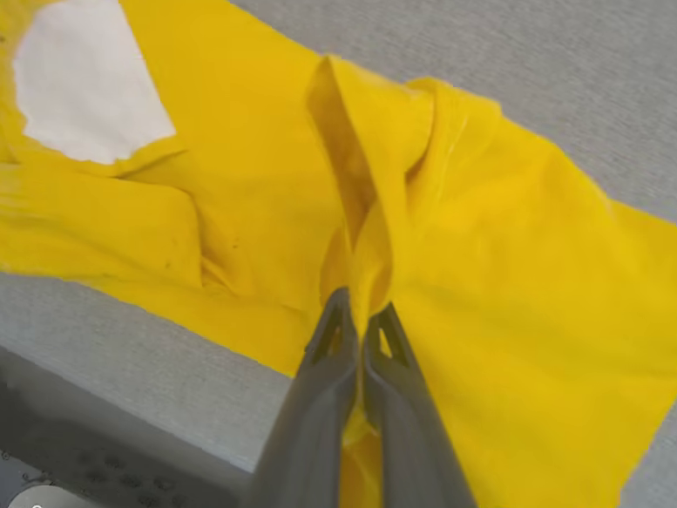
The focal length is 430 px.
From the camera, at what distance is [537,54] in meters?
0.18

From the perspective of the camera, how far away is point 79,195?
0.548 feet

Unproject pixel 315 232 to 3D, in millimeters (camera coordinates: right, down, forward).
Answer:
(-9, -9, 175)

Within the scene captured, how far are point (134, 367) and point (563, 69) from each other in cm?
23.6

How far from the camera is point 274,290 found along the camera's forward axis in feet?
0.59

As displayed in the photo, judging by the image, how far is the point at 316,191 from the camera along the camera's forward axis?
0.566 feet

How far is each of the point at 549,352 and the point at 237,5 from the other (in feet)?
0.63

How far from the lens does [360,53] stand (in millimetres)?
181

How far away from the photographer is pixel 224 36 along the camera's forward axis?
168 millimetres

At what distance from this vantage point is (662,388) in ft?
0.57

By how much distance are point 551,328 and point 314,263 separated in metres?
0.10

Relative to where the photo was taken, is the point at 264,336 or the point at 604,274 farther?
the point at 264,336

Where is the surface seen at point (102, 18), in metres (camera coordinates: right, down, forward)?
(-0.090, -0.090, 0.162)

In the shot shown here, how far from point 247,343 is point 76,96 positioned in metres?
0.12

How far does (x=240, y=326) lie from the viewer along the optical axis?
0.618 ft

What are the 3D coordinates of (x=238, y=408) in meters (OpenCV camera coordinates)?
(-0.047, 0.073, 0.204)

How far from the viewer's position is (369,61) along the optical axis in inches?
7.10

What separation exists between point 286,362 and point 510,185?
0.12 meters

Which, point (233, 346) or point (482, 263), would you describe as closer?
point (482, 263)

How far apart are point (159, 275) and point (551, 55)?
0.613 ft
